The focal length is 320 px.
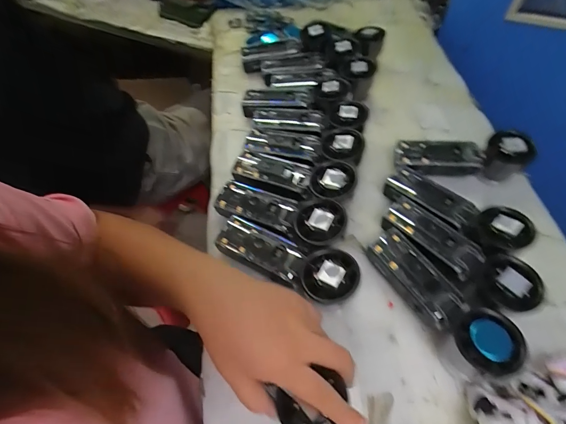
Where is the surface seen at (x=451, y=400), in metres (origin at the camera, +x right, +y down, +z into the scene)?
(0.160, 0.179, 0.302)

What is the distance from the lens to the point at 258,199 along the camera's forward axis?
39.0 cm

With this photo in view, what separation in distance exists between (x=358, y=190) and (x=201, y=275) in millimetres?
264

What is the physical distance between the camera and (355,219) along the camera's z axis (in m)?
0.420

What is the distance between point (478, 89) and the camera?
0.740m

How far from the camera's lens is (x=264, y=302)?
26.7 cm

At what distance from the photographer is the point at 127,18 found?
2.472ft

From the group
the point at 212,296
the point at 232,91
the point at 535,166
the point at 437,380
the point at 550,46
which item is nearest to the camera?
the point at 212,296

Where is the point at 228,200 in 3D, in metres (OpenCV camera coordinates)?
(-0.068, -0.014, 0.402)

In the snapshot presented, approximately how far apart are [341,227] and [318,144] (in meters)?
0.149

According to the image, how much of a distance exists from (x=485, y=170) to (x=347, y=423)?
37.0 cm

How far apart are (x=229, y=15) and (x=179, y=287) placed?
2.363 ft

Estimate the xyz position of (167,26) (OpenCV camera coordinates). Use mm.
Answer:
(-262, -421, 724)

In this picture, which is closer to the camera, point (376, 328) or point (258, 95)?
point (376, 328)

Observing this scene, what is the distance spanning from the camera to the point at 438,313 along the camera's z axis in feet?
1.030

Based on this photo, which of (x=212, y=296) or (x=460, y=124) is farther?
(x=460, y=124)

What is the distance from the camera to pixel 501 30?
671 millimetres

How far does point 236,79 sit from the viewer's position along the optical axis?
597 mm

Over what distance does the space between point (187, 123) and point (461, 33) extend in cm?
64.9

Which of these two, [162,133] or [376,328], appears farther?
[162,133]

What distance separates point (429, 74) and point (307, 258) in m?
0.487

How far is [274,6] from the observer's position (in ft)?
2.560

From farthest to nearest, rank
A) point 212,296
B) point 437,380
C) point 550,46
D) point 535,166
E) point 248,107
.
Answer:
1. point 535,166
2. point 550,46
3. point 248,107
4. point 437,380
5. point 212,296
